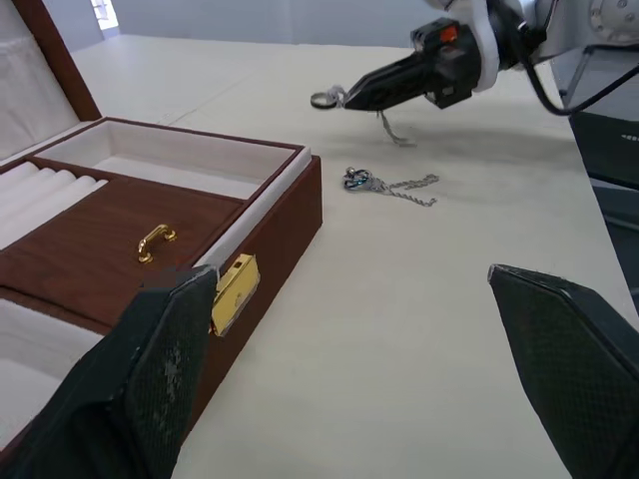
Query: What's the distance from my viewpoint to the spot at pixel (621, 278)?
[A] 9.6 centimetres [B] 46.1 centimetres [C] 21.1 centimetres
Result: C
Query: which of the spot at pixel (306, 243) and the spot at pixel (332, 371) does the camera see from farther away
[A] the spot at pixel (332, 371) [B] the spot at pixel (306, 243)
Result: B
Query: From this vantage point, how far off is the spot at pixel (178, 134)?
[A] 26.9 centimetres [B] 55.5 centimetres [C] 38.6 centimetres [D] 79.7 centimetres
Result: A
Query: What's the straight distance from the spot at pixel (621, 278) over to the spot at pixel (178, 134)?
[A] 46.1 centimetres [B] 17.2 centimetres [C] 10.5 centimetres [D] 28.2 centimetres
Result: D
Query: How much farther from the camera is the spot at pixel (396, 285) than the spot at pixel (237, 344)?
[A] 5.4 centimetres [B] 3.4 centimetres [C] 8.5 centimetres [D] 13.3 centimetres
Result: B
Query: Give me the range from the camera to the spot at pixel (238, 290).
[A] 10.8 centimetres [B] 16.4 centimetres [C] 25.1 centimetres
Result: B
